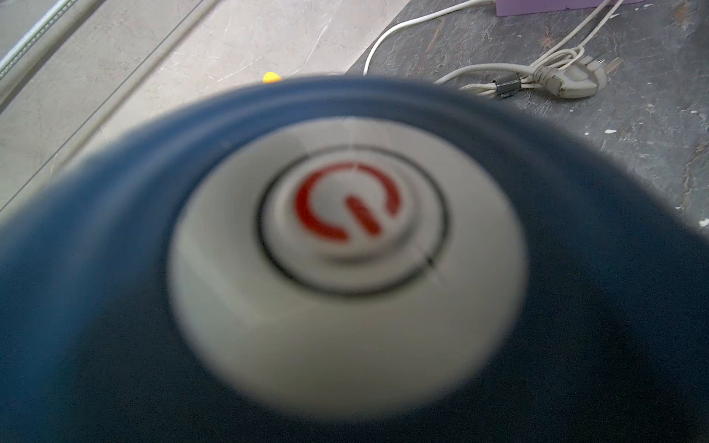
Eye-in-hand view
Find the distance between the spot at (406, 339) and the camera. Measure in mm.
approx. 88 millimetres
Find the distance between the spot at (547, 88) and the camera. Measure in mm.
approx. 240 millimetres
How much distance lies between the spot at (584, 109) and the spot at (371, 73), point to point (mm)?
approx. 321 millimetres
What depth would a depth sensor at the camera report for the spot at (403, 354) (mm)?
approx. 82 millimetres
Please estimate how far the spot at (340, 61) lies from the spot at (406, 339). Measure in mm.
approx. 580 millimetres
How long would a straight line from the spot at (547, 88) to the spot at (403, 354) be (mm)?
approx. 281 millimetres
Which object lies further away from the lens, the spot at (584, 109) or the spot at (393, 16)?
the spot at (393, 16)
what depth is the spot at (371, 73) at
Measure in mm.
approx. 450 millimetres
